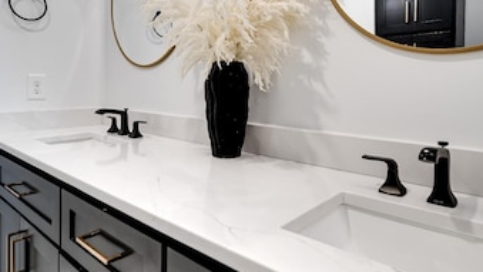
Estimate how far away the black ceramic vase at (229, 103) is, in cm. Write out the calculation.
Edges: (226, 62), (226, 158)
Real span ~ 30.6 cm
Span in pixels = 158 - 62 = 96 px
Focal length ~ 340 px
Distance from the camera = focal length * real span / span in pixels = 340 * 30.6 / 96 = 108.4 cm
